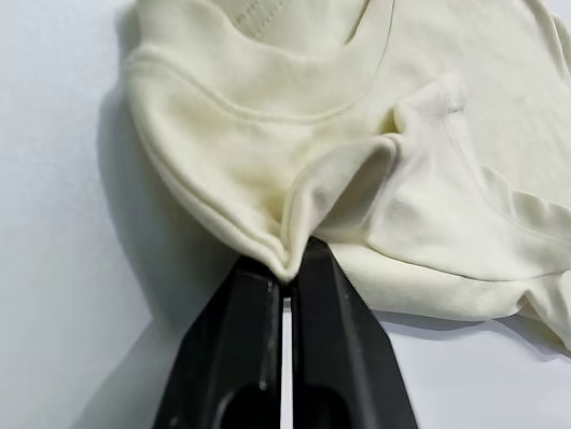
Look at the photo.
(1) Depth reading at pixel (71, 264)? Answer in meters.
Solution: 0.070 m.
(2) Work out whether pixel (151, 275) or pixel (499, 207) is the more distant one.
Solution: Pixel (499, 207).
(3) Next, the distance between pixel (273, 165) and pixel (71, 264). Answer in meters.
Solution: 0.051 m.
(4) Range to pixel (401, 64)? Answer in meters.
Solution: 0.134 m.
